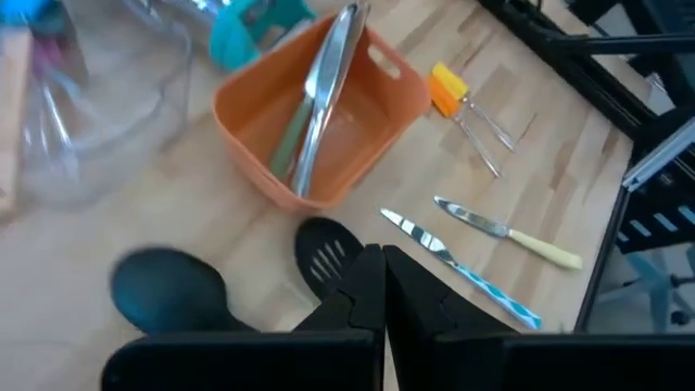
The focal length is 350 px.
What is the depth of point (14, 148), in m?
0.303
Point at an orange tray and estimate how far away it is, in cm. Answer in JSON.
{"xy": [384, 97], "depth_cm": 42.0}
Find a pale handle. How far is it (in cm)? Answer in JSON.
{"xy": [568, 260], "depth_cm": 46.4}
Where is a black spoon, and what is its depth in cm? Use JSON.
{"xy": [167, 287], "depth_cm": 28.2}
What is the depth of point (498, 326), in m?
0.062
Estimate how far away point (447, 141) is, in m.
0.470
